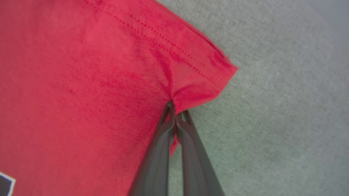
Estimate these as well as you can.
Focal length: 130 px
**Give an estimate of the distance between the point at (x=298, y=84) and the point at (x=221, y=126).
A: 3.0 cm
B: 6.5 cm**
B: 6.5 cm

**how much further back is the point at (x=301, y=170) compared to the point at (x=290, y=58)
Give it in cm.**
2.3 cm.

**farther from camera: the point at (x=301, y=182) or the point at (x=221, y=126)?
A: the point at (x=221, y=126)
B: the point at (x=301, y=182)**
B: the point at (x=301, y=182)

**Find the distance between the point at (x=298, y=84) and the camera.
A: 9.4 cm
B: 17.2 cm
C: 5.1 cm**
A: 9.4 cm

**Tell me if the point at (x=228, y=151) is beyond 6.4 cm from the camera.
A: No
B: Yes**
B: Yes

